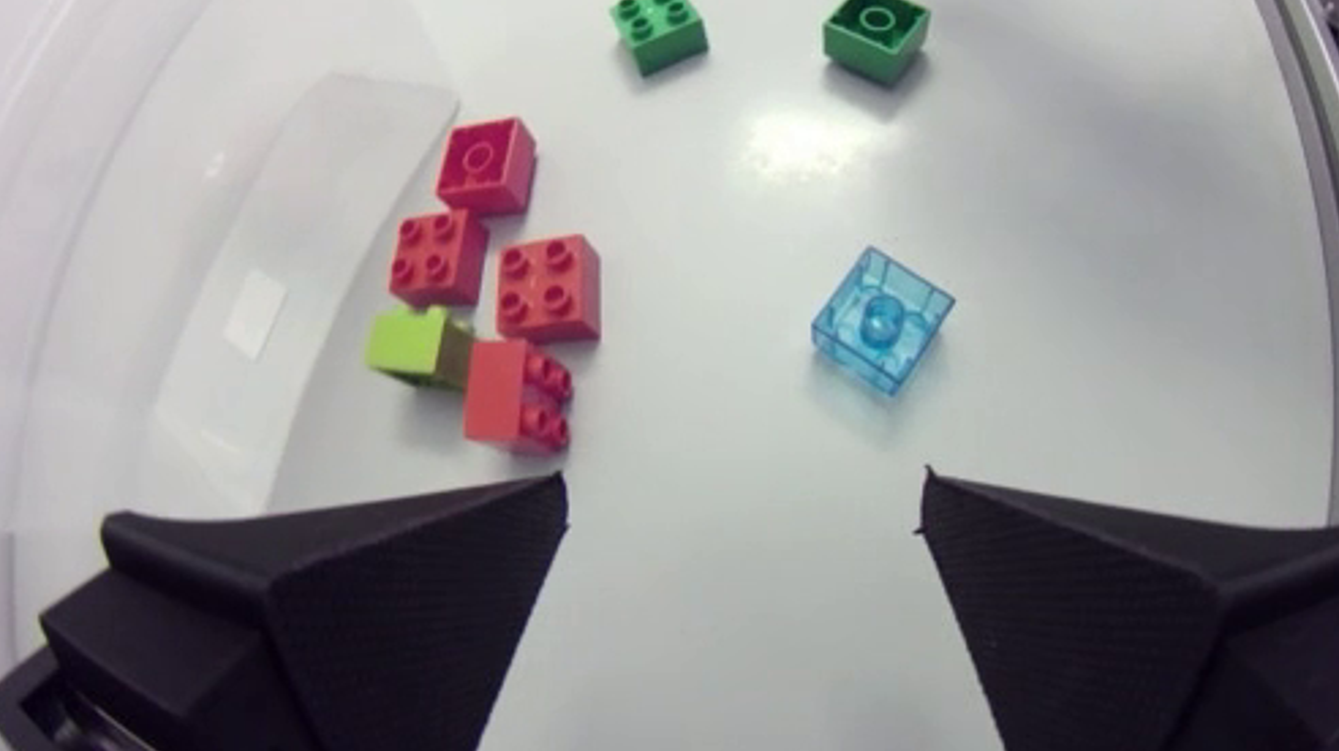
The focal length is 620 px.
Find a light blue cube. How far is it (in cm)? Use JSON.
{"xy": [885, 311], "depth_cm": 17.9}
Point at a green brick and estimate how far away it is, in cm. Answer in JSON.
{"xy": [872, 34], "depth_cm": 21.5}
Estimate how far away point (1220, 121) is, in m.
0.208
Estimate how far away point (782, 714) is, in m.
0.164
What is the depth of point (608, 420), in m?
0.200
